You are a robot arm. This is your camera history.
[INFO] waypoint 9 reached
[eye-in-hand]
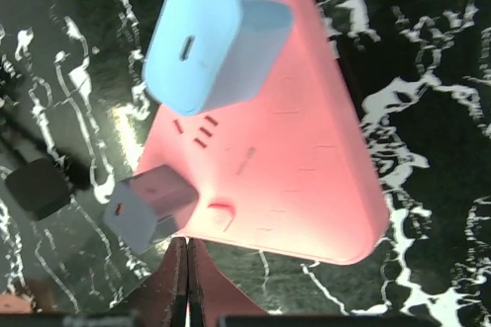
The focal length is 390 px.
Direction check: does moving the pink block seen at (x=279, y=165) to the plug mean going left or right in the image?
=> left
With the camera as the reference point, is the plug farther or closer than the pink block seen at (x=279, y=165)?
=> farther
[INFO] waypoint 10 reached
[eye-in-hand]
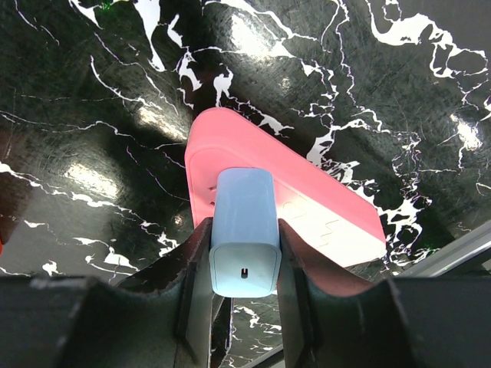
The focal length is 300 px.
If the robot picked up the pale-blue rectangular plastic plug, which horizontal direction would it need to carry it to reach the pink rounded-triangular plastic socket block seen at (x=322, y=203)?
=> right
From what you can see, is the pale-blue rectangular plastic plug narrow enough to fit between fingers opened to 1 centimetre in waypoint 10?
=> nope
